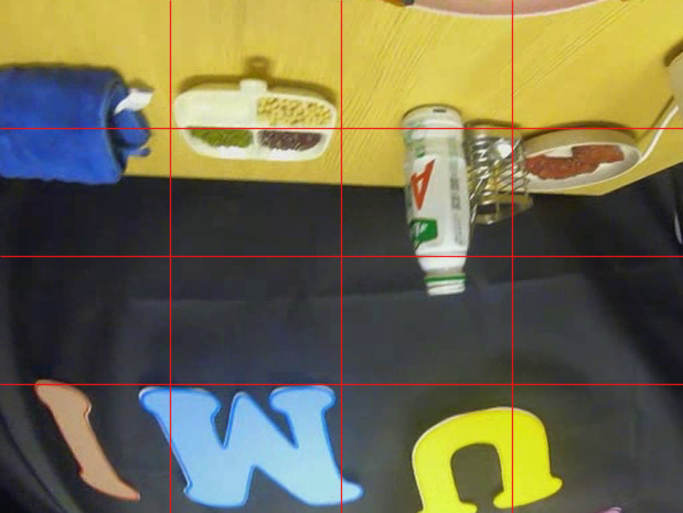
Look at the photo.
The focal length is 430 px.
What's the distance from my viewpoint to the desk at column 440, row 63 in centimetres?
30.8 cm
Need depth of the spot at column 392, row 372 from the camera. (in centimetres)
69.2 cm
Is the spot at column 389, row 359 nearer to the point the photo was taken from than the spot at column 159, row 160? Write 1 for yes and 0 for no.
0
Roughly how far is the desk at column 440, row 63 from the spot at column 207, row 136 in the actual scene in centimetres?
25.5 cm
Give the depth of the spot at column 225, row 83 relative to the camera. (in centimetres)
33.9 cm
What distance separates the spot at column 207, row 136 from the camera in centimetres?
42.3 cm
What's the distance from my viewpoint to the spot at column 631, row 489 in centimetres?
68.6 cm
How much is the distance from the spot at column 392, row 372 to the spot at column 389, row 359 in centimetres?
2.7 cm
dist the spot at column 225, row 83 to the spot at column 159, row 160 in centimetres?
24.8 cm
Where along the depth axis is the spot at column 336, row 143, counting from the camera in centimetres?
49.0 cm
